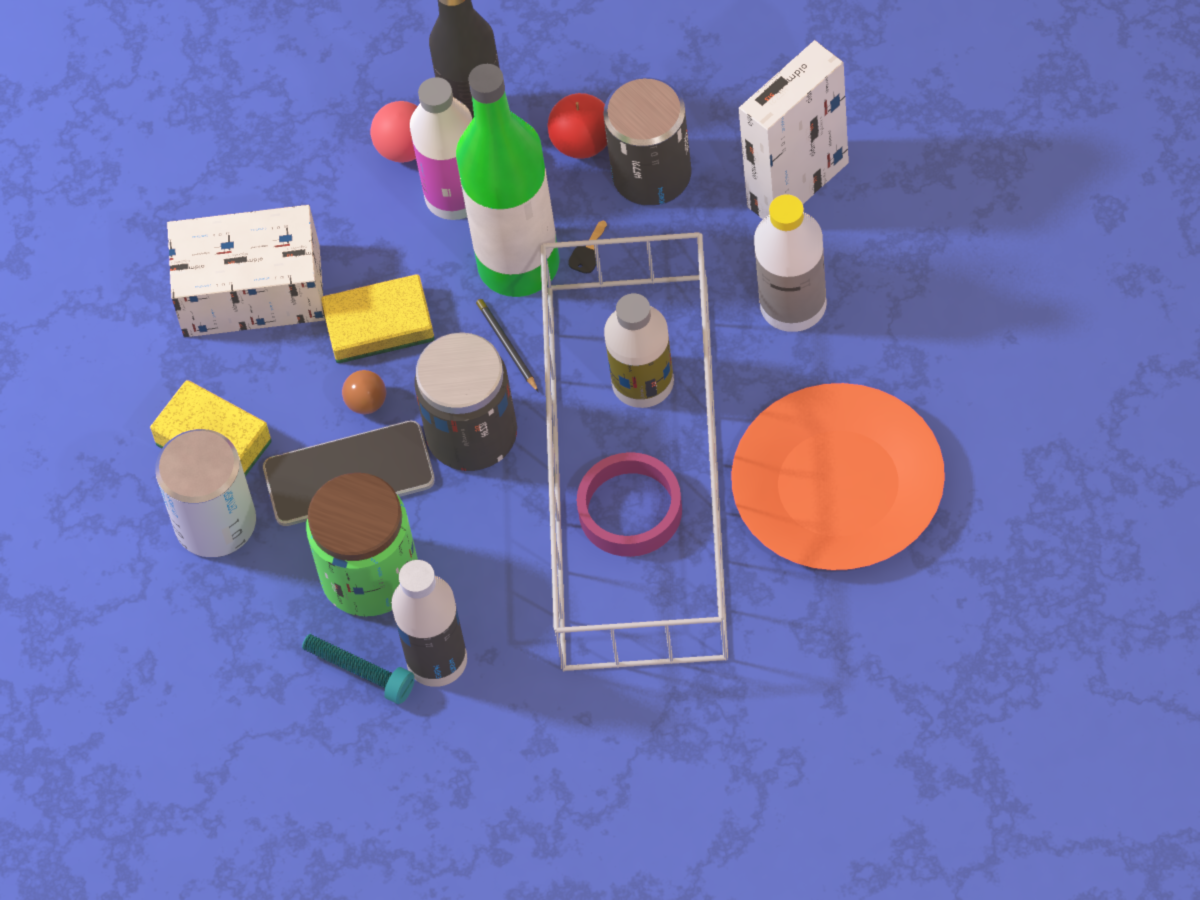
Please give distance of pixel (789, 497) from the key at (586, 253).
0.32 m
How far does the camera sit from the ball at (394, 131)?
4.07 m
Measure pixel (206, 137) to the ball at (394, 131), straight line.
0.20 m
Give the depth of the can at (647, 141) relative to the camera.
3.98 m
Is distance camera to pixel (426, 325) smaller than 9 m? Answer yes or no.
Yes
